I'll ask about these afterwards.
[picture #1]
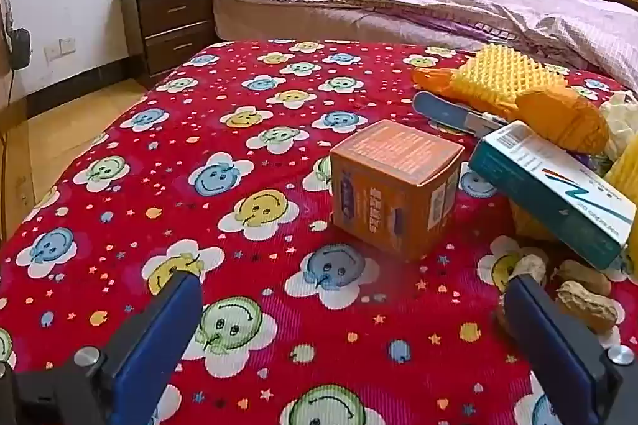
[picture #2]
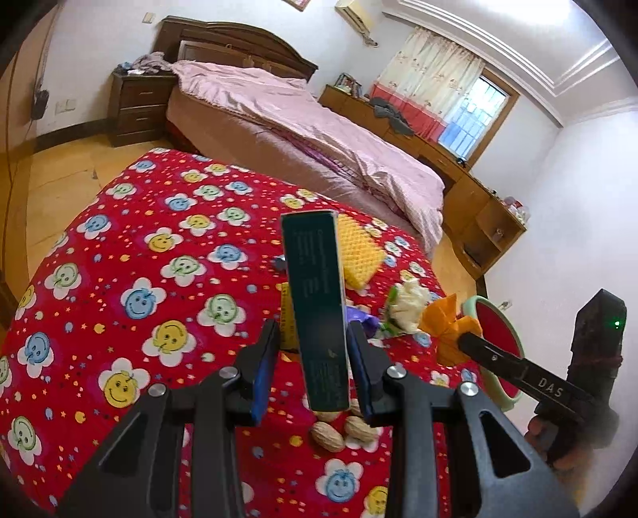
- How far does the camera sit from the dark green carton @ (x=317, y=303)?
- Roughly 3.5 inches
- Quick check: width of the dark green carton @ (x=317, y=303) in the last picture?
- Roughly 0.8 inches
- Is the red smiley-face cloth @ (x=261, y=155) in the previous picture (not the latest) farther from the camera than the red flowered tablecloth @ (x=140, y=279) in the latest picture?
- Yes
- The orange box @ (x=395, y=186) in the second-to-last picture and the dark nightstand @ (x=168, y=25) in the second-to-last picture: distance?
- Roughly 71.0 inches
